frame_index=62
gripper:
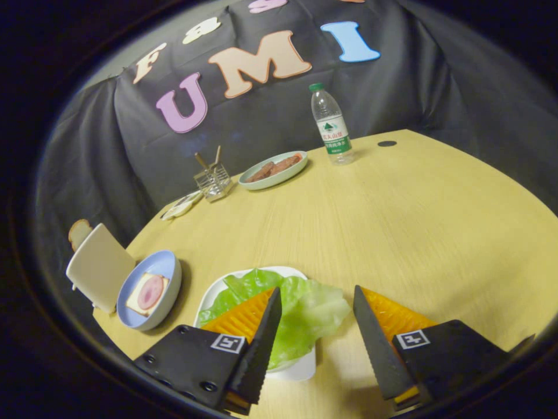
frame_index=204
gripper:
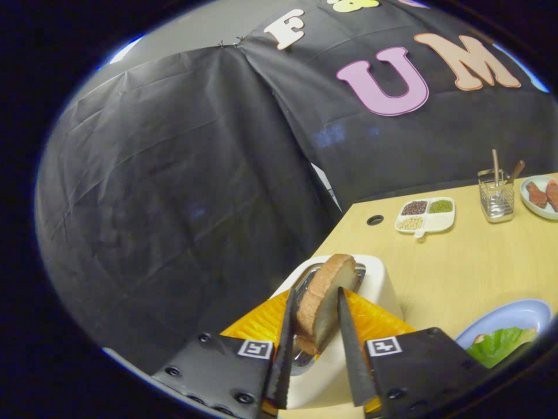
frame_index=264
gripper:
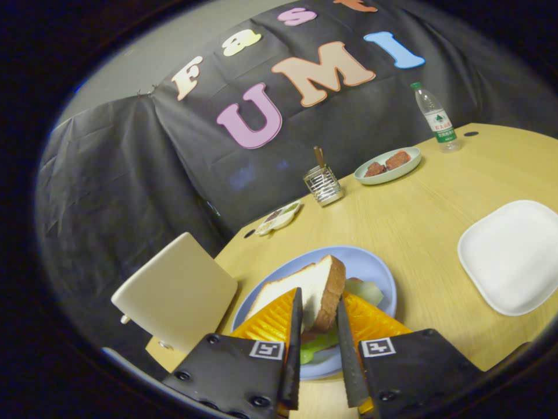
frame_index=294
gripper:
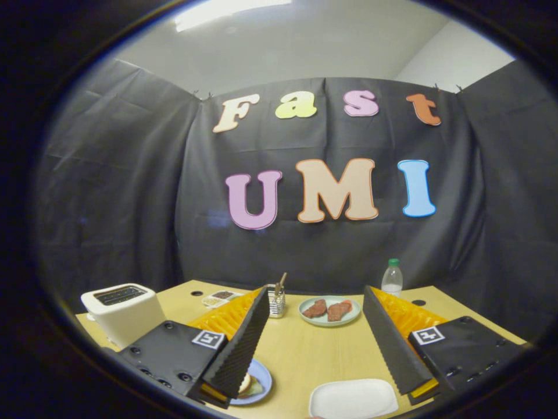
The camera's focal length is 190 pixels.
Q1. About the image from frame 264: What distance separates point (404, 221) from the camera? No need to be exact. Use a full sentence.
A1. Point (404, 221) lies at roughly 0.25 meters from the camera.

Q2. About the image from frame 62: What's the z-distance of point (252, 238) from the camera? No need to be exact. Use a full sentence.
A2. Point (252, 238) sits 0.31 meters from the camera.

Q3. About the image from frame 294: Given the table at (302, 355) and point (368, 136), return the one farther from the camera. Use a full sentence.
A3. Between the table at (302, 355) and point (368, 136), the more distant from the lens is point (368, 136).

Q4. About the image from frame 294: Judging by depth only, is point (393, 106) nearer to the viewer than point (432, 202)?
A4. No.

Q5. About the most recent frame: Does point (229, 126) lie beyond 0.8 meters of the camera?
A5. Yes.

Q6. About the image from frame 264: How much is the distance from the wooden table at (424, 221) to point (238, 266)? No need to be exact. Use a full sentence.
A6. The distance of the wooden table at (424, 221) from point (238, 266) is about 0.43 meters.

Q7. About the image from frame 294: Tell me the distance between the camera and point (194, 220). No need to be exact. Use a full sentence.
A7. Point (194, 220) sits 1.02 meters from the camera.

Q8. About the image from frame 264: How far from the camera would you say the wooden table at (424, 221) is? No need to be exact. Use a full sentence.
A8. The distance from the camera to the wooden table at (424, 221) comes out to 0.22 meters.

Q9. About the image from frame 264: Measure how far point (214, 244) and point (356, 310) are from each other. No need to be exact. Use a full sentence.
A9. The distance of point (214, 244) from point (356, 310) is about 0.97 meters.

